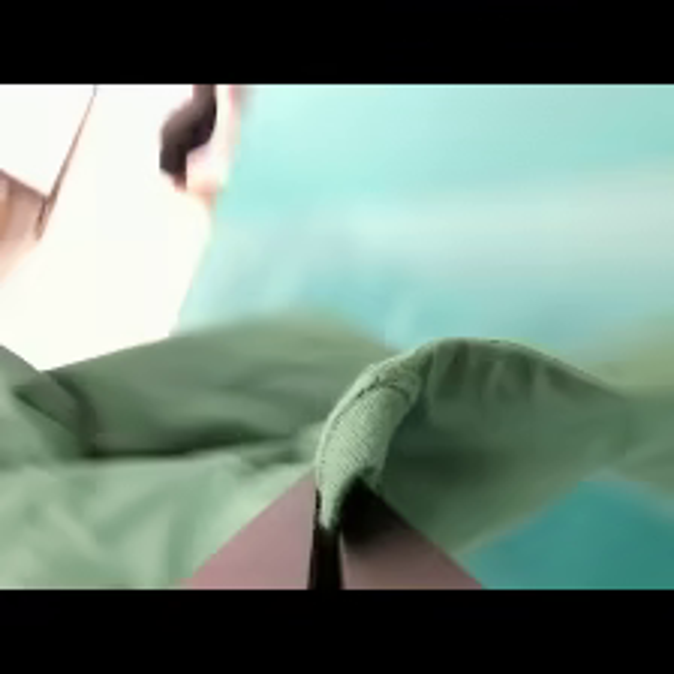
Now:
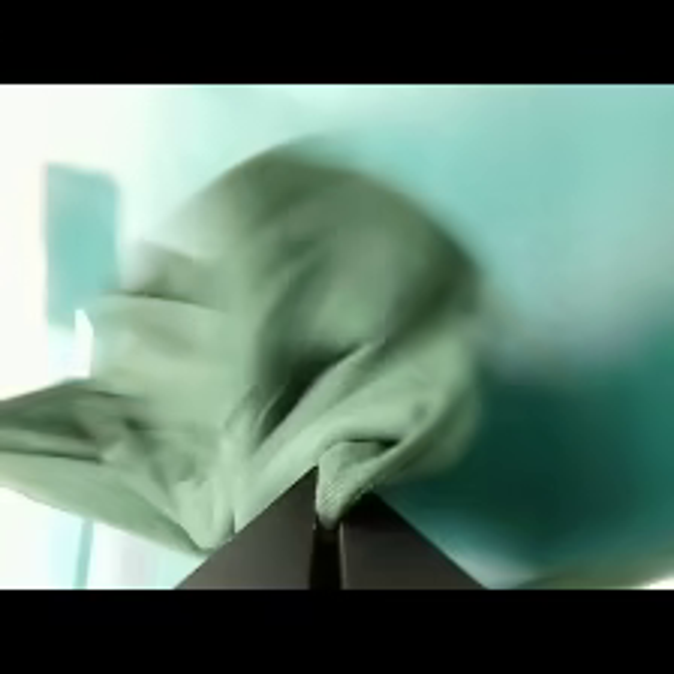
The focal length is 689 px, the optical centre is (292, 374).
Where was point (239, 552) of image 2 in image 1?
on the gripper
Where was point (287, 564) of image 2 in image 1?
on the gripper
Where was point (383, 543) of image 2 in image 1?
on the gripper
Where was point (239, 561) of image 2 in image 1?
on the gripper
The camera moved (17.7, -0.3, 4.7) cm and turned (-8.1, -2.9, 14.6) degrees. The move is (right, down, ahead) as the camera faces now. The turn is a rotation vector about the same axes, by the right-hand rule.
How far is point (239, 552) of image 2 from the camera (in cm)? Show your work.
In image 1: it moves with the camera, so can't triangulate
Estimated depth ≈ 14.1 cm
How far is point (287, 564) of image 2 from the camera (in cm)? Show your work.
In image 1: it moves with the camera, so can't triangulate
Estimated depth ≈ 13.8 cm
